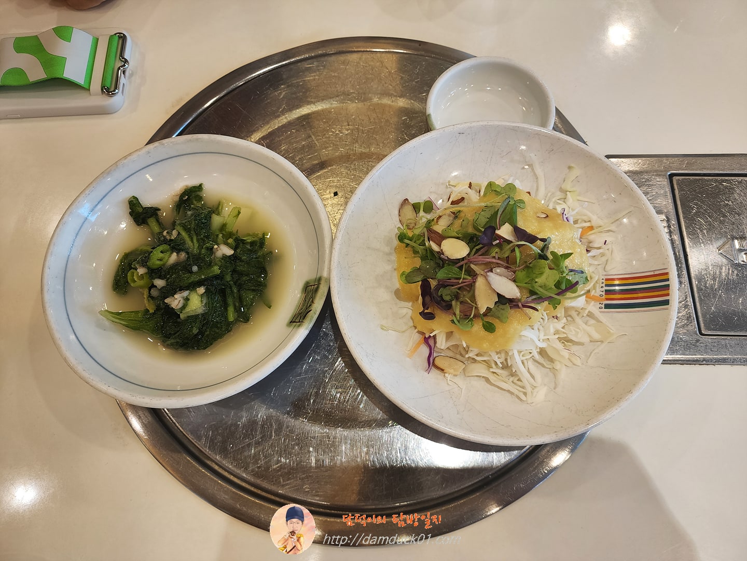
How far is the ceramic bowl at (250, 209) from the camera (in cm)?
33.0
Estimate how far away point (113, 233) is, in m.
0.31
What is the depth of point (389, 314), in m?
0.29
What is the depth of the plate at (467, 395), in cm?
32.0
